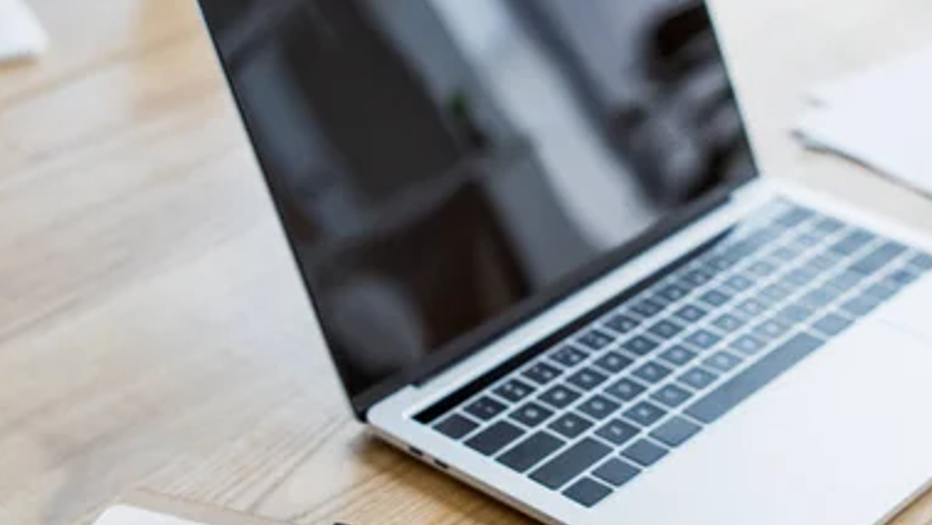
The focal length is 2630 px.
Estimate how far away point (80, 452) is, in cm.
113.0
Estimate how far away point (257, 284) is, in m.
1.25
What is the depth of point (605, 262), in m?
1.22
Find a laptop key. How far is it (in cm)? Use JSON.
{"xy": [753, 378], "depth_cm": 116.4}
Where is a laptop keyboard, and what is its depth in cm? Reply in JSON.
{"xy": [679, 351], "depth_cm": 117.9}
